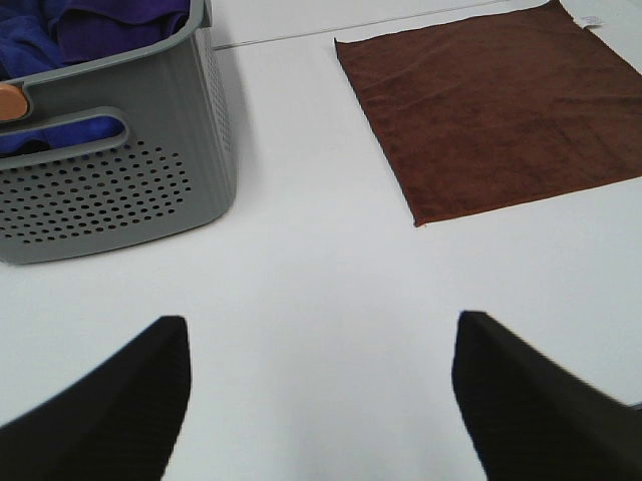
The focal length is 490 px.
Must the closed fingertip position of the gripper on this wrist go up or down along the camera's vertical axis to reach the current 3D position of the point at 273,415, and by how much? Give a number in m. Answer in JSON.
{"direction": "down", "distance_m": 0.111}

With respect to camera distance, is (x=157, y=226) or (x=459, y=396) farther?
(x=157, y=226)

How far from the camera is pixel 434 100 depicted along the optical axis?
0.58m

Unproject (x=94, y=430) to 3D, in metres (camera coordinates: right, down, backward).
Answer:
(-0.033, 0.031, -0.073)

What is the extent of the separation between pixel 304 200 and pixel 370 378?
19.1cm

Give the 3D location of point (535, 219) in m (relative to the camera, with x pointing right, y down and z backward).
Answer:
(0.201, 0.001, -0.463)

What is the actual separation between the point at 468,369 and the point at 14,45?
0.55 metres

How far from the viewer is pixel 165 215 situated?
17.46 inches

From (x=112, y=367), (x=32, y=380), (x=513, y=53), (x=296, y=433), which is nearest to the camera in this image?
(x=112, y=367)

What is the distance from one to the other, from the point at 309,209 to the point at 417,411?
0.21 meters

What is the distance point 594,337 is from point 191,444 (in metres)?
0.31

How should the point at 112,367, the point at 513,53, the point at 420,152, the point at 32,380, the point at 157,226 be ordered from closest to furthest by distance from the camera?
the point at 112,367
the point at 32,380
the point at 157,226
the point at 420,152
the point at 513,53

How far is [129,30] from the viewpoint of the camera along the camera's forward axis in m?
0.51

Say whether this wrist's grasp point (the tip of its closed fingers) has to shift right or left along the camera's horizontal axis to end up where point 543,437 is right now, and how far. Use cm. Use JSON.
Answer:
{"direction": "right", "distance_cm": 3.6}

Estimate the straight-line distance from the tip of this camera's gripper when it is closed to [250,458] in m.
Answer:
0.26

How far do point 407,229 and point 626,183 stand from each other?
0.727 ft

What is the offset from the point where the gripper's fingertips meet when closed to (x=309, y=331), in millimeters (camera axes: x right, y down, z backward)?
(-8, 60, -281)

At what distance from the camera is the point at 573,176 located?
496mm

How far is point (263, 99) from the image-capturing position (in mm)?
605

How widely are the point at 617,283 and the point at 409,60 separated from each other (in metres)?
0.37

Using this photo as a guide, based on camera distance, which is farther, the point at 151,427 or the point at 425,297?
the point at 425,297

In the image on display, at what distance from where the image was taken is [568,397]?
8.0 centimetres

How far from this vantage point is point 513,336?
0.10m

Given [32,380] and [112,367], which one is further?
[32,380]

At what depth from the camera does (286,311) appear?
0.41m

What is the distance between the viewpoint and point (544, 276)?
0.42 metres

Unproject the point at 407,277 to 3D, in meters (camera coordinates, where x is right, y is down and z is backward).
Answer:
(0.077, 0.051, -0.430)
